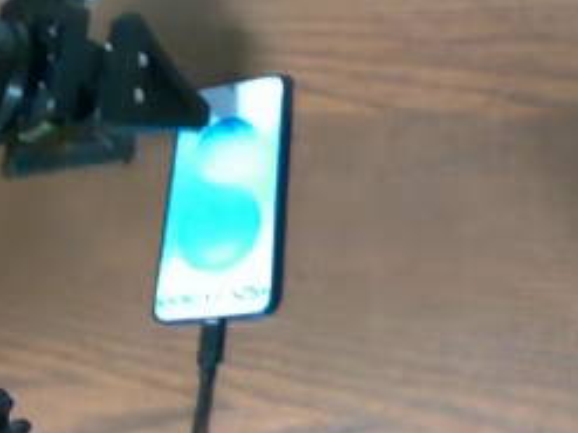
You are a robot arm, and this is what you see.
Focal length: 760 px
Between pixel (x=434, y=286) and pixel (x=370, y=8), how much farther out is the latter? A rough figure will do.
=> ~9 centimetres.
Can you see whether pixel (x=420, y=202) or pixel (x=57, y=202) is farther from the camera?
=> Pixel (x=57, y=202).
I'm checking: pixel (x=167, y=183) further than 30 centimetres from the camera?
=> Yes.
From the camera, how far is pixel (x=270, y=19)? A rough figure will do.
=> ~52 centimetres.
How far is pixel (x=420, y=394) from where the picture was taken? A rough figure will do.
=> ~38 centimetres.
